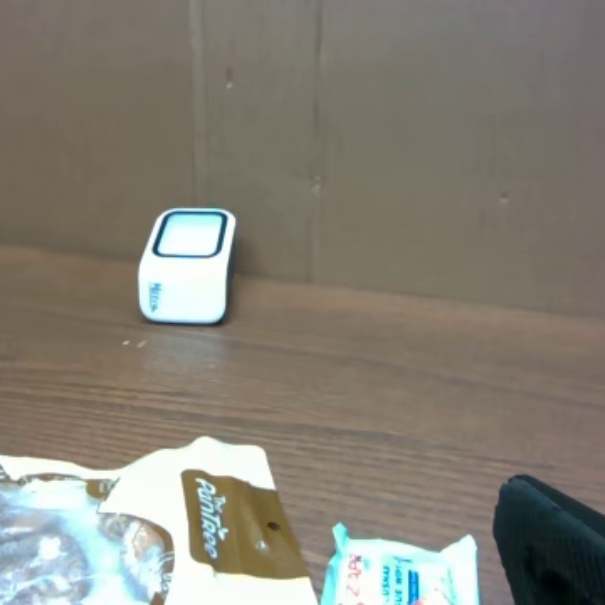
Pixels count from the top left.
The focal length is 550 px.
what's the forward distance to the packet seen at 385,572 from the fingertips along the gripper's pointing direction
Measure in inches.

4.4 in.

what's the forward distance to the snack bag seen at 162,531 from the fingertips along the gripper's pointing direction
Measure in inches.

5.4 in.

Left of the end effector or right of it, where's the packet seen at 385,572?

My answer: right.

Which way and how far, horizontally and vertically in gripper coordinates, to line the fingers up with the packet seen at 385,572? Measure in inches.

It's 2.8 in right and 6.1 in down in the gripper's frame.

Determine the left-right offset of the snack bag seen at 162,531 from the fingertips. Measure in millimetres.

40 mm left or so.

